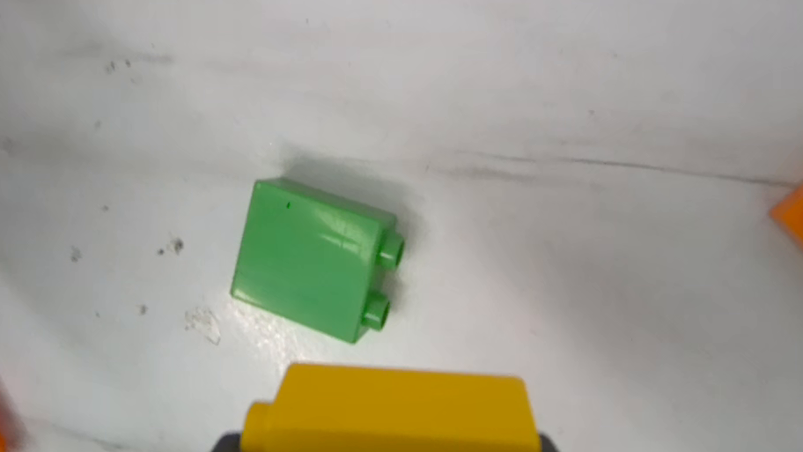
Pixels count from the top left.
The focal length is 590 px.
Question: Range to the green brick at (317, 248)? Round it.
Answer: 6 inches

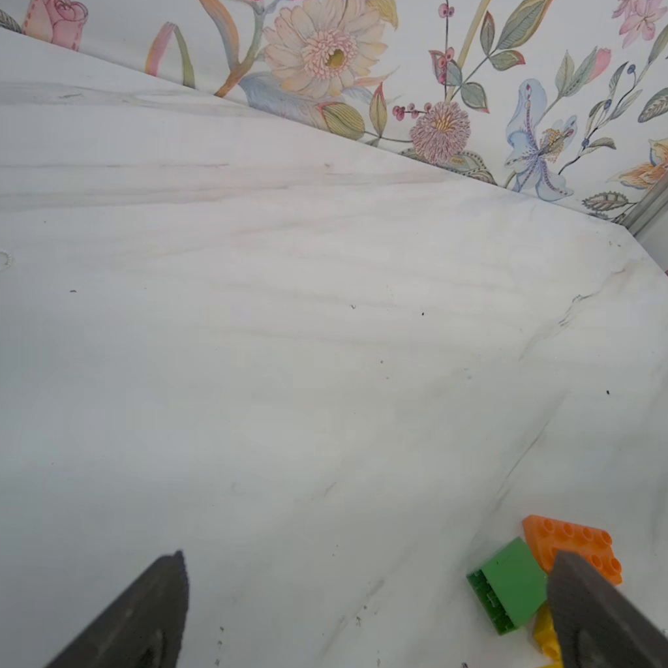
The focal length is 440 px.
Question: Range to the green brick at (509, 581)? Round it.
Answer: 9 inches

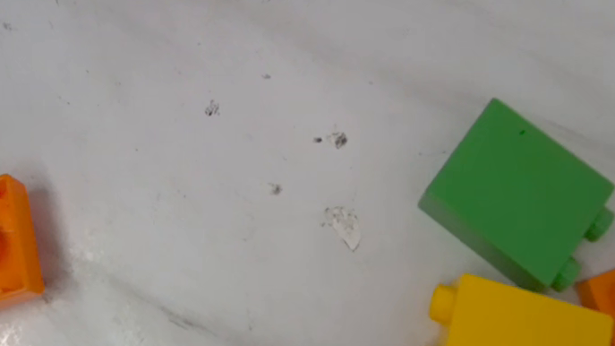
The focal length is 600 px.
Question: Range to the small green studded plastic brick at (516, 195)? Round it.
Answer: 6 inches

